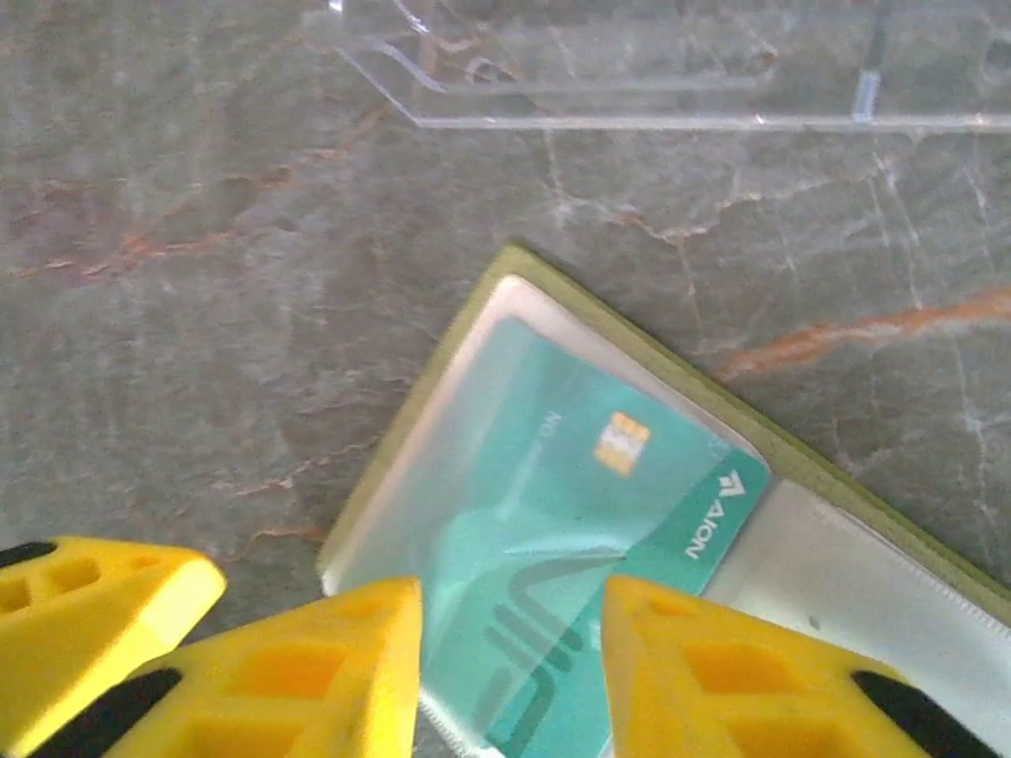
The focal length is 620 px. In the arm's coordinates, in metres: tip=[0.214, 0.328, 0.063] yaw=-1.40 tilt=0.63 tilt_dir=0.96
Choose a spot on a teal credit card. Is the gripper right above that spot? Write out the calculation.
Teal credit card: pixel (555, 474)
Spot straight below the gripper: (596, 541)
Offset right in the image ~ -0.009 m
Offset up in the image ~ 0.013 m
Image right, in the arm's axes = (cos(yaw), sin(yaw)) = (cos(-1.40), sin(-1.40)) = (0.170, -0.985)
Image up, in the arm's axes = (-sin(yaw), cos(yaw)) = (0.985, 0.170)
Move = offset right * image right + offset up * image up = -0.009 * (0.170, -0.985) + 0.013 * (0.985, 0.170) = (0.011, 0.011) m
New position = tip + move = (0.214, 0.328) + (0.011, 0.011) = (0.225, 0.339) m
Length of the move = sqrt(0.011**2 + 0.011**2) = 0.016 m
Lined up (within 0.02 m)? 0.016 < 0.02, so yes
